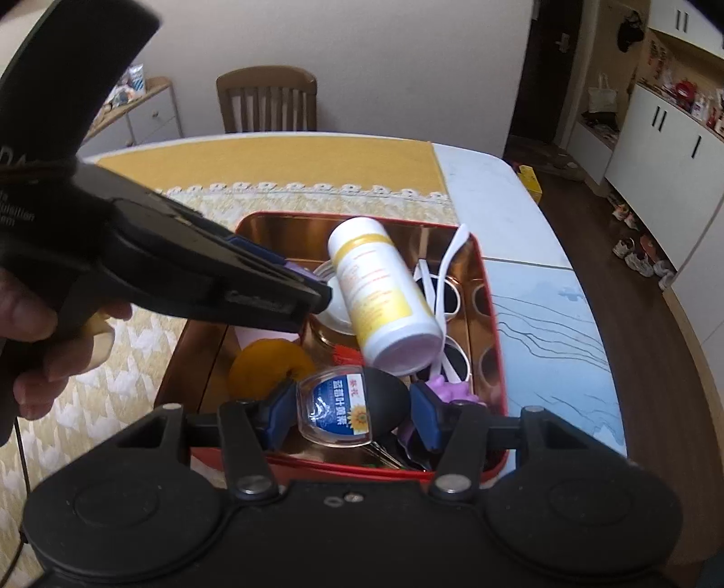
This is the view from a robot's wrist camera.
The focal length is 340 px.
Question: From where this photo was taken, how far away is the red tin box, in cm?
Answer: 19.2 cm

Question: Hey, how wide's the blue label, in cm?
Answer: 2.1 cm

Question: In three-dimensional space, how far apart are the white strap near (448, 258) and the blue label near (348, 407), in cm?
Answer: 12.7 cm

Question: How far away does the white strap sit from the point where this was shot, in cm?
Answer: 21.4 cm

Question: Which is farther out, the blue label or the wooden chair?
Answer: the wooden chair

